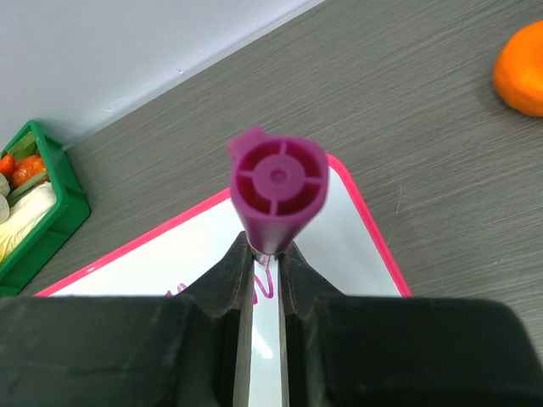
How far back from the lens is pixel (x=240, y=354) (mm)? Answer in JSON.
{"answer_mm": 75}
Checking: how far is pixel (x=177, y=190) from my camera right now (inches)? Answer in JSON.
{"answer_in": 18.3}
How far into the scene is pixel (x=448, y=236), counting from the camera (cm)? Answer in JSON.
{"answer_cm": 30.0}
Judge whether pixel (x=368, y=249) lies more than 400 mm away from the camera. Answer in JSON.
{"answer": false}
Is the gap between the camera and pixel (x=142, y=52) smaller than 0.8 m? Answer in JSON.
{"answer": true}
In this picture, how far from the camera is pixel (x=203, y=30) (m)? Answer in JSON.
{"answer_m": 0.517}
